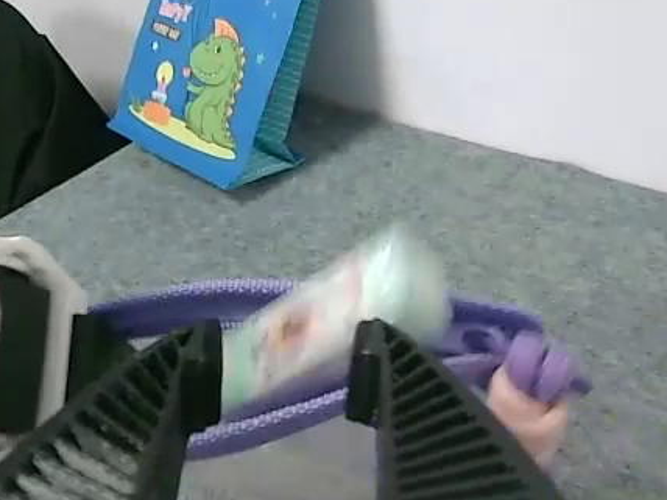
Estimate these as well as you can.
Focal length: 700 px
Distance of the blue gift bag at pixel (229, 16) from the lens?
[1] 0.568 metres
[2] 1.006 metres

1

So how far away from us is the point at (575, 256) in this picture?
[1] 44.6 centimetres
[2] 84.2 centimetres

1

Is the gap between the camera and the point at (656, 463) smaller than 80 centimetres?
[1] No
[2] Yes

2

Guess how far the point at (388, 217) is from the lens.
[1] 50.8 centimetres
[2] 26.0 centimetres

1

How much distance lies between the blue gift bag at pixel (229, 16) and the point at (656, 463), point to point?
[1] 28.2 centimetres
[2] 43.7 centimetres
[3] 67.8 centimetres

2

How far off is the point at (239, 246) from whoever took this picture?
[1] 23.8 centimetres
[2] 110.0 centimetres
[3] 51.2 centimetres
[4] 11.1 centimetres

3

